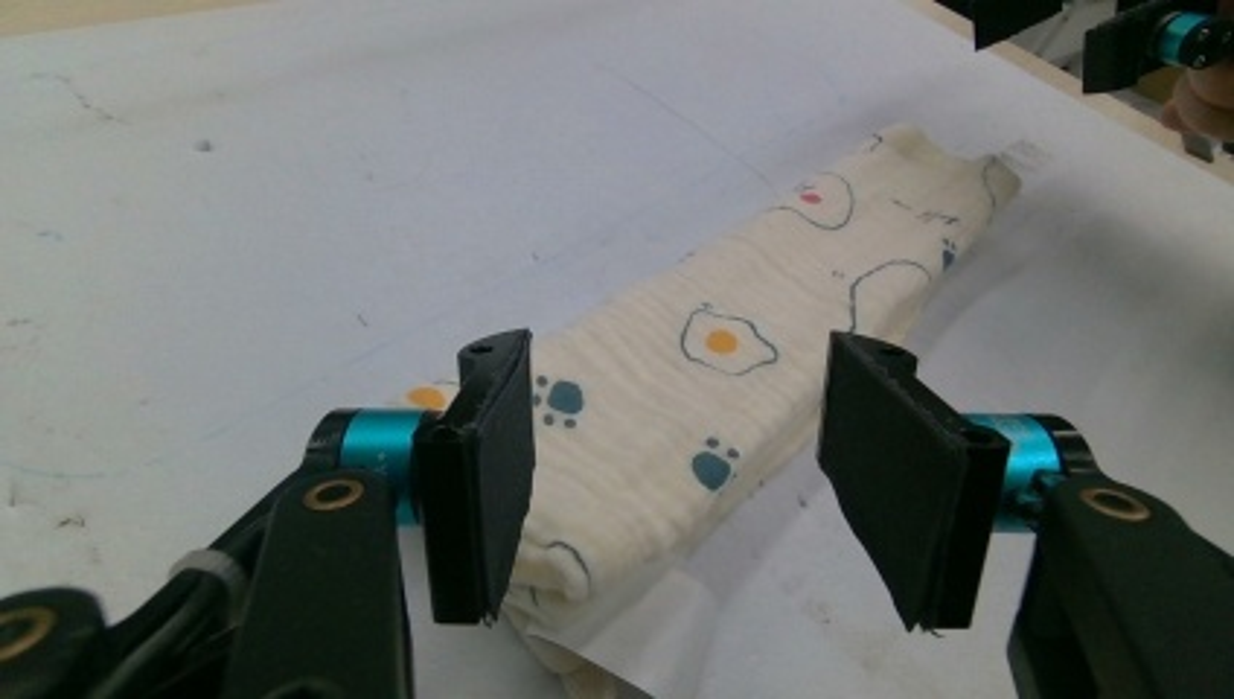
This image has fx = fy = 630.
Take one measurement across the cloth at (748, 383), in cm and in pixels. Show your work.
True span: about 7.3 cm
Edge pixels: (651, 280), (807, 445)
Apparent span = sqrt((807 - 651)^2 + (445 - 280)^2) = 227 px
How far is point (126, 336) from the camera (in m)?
0.18
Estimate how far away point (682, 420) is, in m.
0.17
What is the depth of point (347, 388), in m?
0.18
